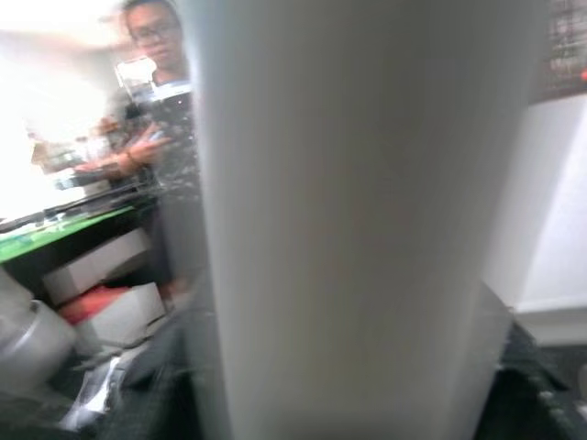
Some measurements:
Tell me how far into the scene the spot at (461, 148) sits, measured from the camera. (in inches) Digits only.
1.9
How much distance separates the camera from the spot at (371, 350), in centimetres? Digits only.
5.8
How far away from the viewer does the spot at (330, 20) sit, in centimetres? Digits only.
4.4
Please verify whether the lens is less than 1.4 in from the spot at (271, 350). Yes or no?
No
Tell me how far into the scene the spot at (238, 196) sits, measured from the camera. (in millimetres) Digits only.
55
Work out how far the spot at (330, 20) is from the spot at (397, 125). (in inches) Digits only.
0.6
